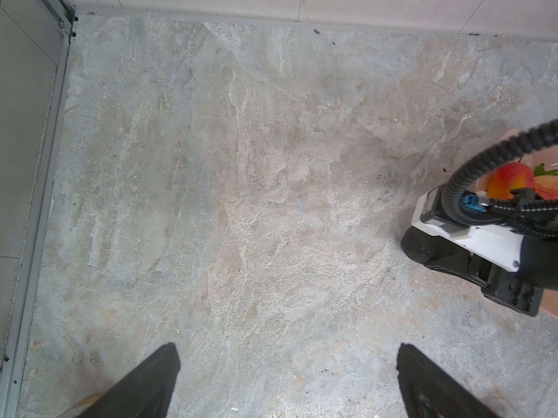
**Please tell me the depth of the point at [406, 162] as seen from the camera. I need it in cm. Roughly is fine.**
Roughly 36 cm from the viewpoint.

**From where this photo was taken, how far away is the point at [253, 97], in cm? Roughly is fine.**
37 cm from the camera.

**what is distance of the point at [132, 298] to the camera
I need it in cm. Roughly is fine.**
The point at [132, 298] sits about 29 cm away.

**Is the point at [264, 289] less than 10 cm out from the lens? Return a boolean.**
False

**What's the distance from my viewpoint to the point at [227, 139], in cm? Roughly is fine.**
Its depth is about 35 cm.

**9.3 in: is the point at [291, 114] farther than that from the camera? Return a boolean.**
True

